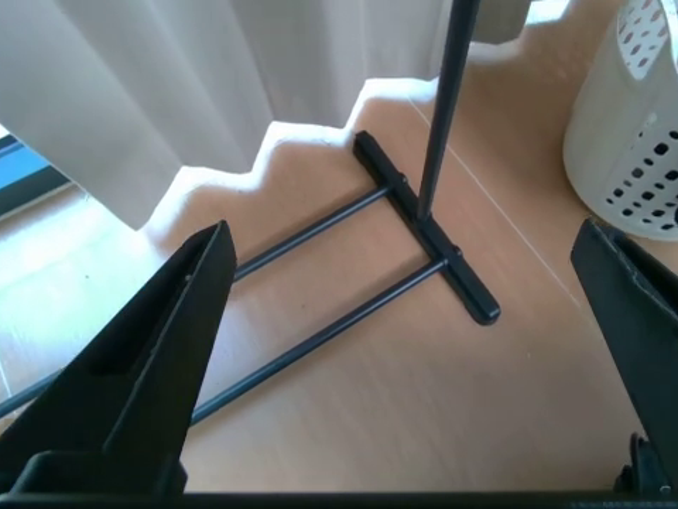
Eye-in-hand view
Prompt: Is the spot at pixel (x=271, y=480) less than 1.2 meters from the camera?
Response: Yes.

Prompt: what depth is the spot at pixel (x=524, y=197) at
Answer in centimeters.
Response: About 80.2 centimeters.

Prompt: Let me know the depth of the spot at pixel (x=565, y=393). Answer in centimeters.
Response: About 67.2 centimeters.

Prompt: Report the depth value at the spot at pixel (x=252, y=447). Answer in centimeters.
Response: About 68.0 centimeters.

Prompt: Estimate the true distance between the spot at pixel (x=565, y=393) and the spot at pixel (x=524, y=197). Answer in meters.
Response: About 0.340 meters.

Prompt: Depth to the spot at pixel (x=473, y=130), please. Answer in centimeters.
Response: About 86.3 centimeters.

